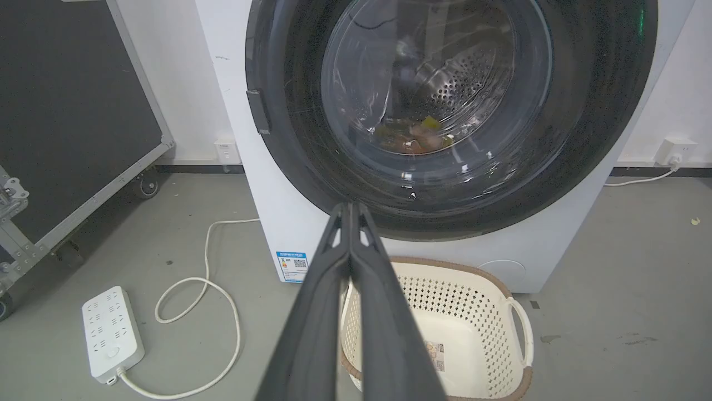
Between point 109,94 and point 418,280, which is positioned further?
point 109,94

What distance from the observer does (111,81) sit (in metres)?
0.824

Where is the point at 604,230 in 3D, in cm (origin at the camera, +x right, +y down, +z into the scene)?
(75.5, 10.8, 78.7)

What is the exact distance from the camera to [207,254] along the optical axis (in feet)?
2.645

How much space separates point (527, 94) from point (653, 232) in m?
0.804

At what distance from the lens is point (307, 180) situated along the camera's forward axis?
0.445 m

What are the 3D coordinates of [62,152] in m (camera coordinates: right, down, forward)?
(-0.783, -0.112, 0.688)

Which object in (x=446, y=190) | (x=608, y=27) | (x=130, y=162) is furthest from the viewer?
(x=130, y=162)

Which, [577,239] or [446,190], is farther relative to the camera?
[577,239]

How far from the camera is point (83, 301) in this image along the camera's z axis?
0.696 m

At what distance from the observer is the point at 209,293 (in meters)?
0.696

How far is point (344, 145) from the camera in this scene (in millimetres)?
452

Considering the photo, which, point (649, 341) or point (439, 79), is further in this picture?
point (649, 341)

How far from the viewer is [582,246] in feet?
2.454

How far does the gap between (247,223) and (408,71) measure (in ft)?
2.383

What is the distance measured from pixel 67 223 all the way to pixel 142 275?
0.799 ft

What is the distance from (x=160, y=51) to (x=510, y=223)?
1165 millimetres

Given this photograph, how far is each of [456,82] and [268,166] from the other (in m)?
0.332

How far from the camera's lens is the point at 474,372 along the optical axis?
0.512 metres

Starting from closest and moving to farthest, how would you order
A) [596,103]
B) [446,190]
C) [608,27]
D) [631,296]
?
[608,27], [596,103], [446,190], [631,296]

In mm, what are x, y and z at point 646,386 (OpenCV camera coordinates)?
(556, 365, 469)

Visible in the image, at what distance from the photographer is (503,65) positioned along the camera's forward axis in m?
0.370

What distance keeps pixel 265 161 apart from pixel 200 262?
0.503m
